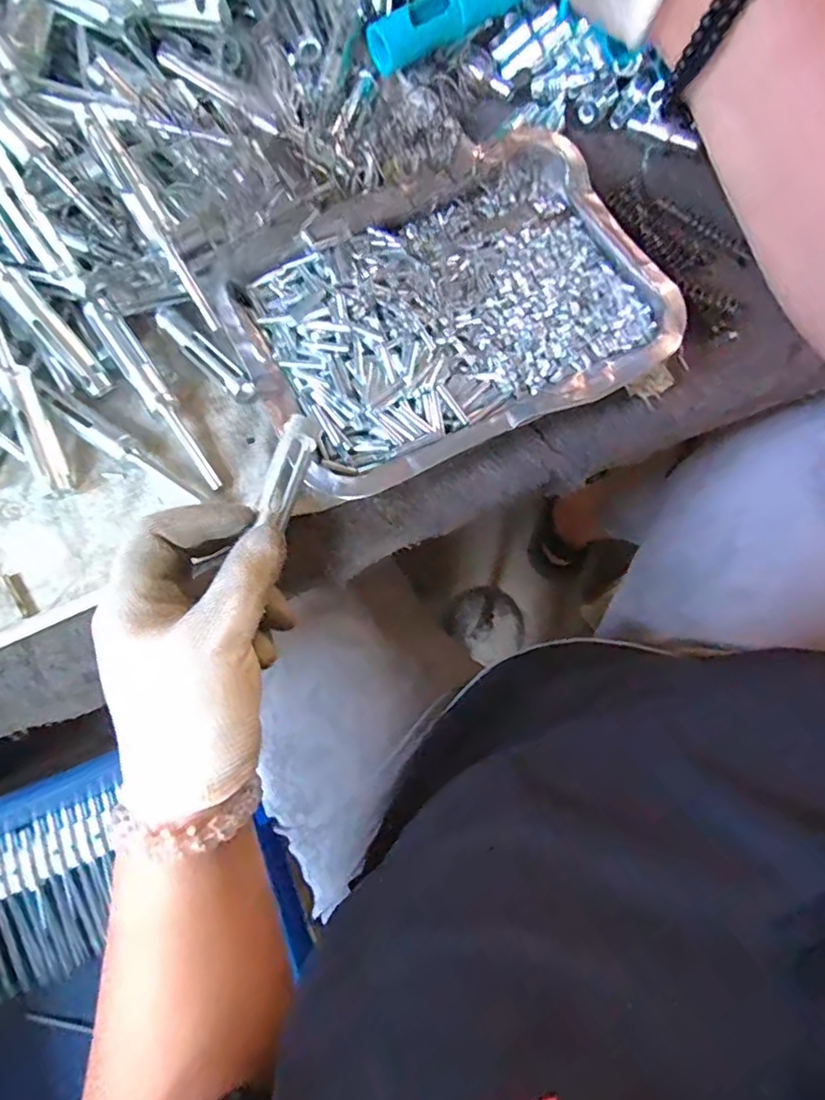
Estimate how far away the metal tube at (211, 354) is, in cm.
35.8
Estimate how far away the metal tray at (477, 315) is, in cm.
35.6
